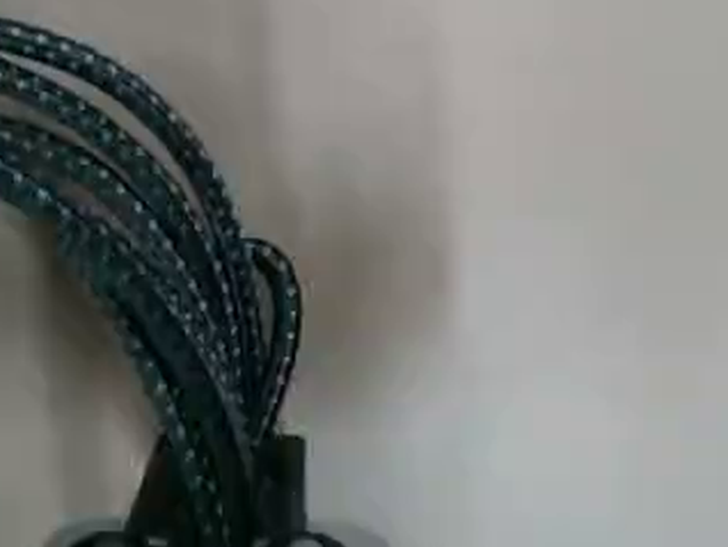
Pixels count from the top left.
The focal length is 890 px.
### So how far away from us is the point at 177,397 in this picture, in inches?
Around 5.1in.

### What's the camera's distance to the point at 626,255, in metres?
Maybe 0.168m.

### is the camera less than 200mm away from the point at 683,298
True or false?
True.

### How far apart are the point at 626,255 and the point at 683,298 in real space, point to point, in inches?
roughly 0.6in

